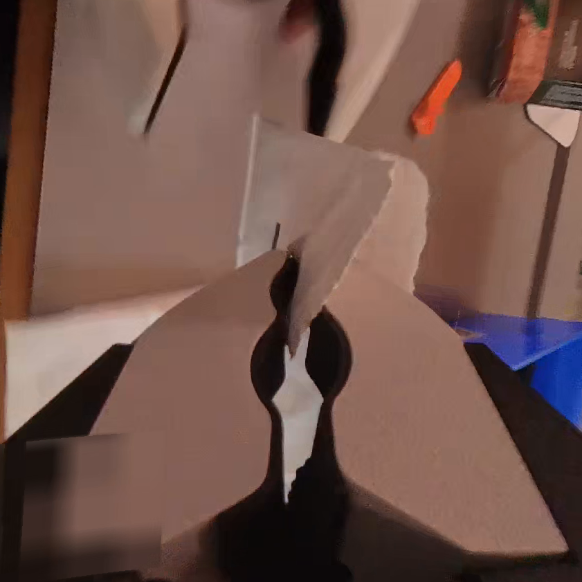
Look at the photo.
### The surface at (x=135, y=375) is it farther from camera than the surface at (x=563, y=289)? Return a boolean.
false

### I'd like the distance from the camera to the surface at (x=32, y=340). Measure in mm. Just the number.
209

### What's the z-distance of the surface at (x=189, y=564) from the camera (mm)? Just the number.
65

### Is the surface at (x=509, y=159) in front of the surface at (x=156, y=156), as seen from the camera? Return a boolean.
false

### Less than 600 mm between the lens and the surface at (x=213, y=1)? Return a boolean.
true

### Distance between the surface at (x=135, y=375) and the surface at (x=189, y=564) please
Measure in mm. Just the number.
32

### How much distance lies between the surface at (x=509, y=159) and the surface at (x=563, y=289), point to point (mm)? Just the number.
289

